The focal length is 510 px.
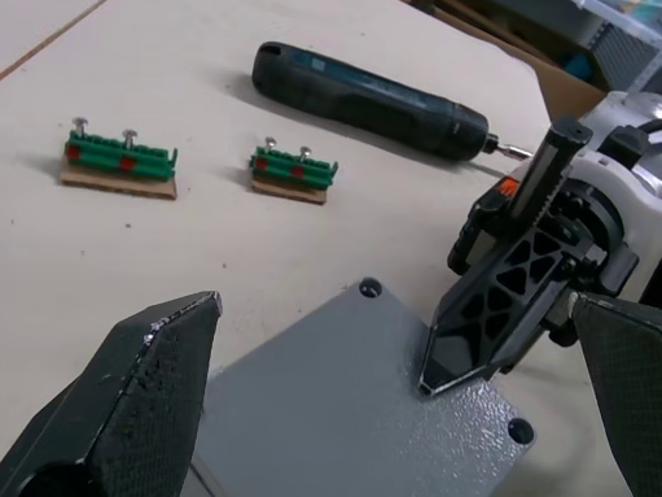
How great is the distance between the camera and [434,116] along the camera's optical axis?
349mm

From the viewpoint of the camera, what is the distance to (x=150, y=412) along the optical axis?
0.224 feet

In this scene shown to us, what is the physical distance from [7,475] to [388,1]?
0.585 meters

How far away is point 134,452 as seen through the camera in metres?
0.063

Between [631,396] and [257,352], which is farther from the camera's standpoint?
[257,352]

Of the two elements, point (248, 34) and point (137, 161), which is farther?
point (248, 34)

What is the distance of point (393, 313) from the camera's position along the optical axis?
17.2 centimetres

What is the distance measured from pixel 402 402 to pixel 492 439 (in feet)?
0.094

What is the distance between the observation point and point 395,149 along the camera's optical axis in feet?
1.156

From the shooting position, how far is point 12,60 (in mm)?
263

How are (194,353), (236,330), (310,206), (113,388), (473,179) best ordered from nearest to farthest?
(113,388) < (194,353) < (236,330) < (310,206) < (473,179)

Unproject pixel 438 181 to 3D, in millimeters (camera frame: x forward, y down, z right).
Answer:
(345, -46, 73)

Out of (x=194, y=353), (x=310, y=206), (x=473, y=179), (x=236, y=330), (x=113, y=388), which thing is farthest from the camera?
(x=473, y=179)

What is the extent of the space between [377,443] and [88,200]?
161mm

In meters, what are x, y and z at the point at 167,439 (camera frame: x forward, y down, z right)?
(0.073, 0.028, -0.024)

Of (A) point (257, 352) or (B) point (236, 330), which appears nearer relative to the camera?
(A) point (257, 352)

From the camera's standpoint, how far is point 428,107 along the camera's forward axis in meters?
0.348

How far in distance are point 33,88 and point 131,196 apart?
0.264 ft

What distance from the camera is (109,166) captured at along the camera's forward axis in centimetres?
23.4

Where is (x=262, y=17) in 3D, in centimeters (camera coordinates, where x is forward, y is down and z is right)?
(40.7, -18.1, -5.4)

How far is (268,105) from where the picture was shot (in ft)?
1.077

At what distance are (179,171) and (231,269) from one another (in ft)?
0.210

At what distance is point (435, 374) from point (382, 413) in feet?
0.069
